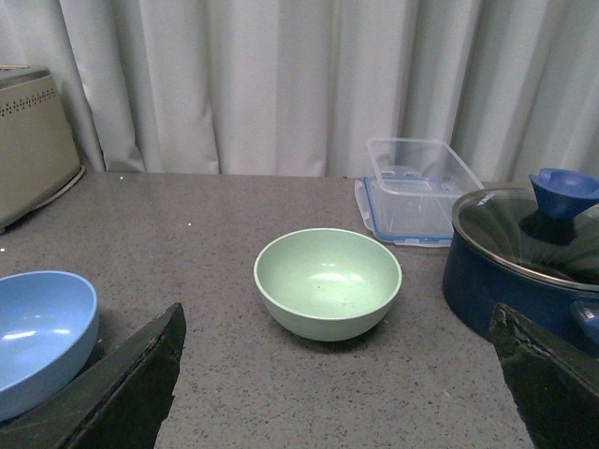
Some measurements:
Q1. Range to point <473, 99> in mm?
A1. 643 mm

Q2. Estimate the distance from the camera to point <360, 129>. Use mm.
A2. 652 mm

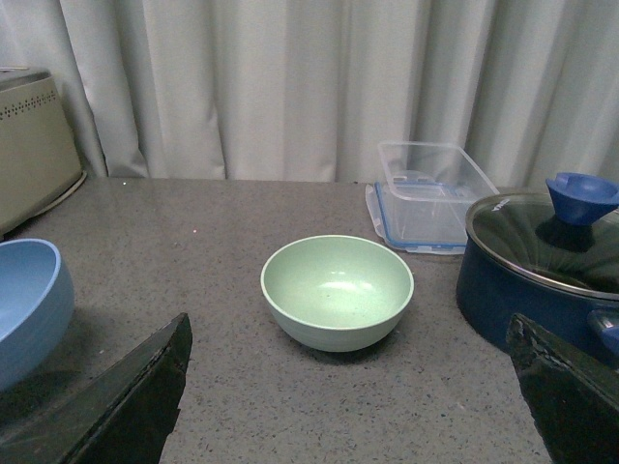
Q3. Range to point <249, 236> in mm?
A3. 526 mm

Q4. Estimate the distance from the camera to point <506, 152>. Use mm.
A4. 661 mm

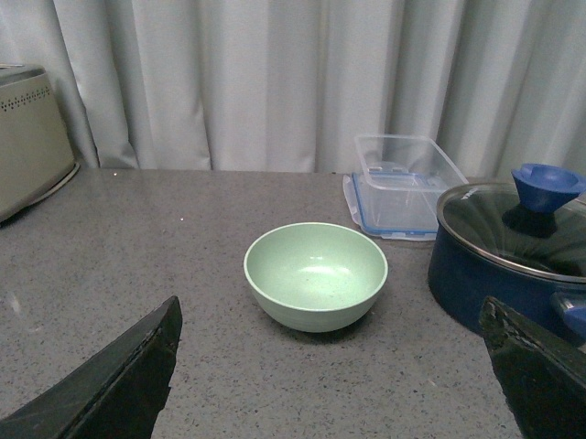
Q5. Range to point <341, 123> in mm?
A5. 652 mm

Q6. Estimate the distance from the camera to point <319, 324>. Use mm.
A6. 309 mm

